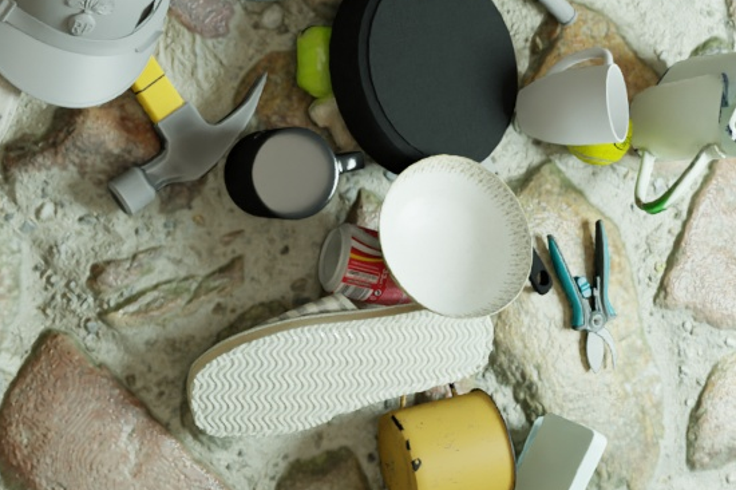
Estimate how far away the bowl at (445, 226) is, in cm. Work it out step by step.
Edge pixels: (454, 155), (454, 318)
Physical span ≈ 14.0 cm
Span in the image = 318 - 155 = 163 px
Focal length ≈ 1230 px
Depth = focal length · physical span / span in the image = 1230 · 14.0 / 163 = 105.6 cm
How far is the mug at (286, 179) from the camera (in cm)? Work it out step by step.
Edge pixels: (224, 163), (366, 163)
Physical span ≈ 12.4 cm
Span in the image = 366 - 224 = 142 px
Depth = focal length · physical span / span in the image = 1230 · 12.4 / 142 = 107.4 cm
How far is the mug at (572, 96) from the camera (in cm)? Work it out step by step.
Edge pixels: (516, 98), (628, 98)
Physical span ≈ 10.5 cm
Span in the image = 628 - 516 = 112 px
Depth = focal length · physical span / span in the image = 1230 · 10.5 / 112 = 115.3 cm
